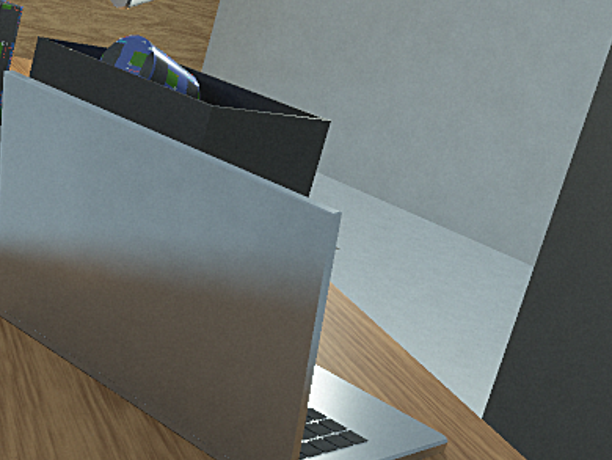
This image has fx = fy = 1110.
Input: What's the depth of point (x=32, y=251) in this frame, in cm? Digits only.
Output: 82.4
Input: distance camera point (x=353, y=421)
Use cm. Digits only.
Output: 84.7
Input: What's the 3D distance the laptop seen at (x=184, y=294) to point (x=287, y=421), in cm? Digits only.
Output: 10.8
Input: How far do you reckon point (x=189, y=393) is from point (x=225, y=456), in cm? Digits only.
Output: 4.8
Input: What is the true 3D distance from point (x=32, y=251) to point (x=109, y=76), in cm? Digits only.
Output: 43.5
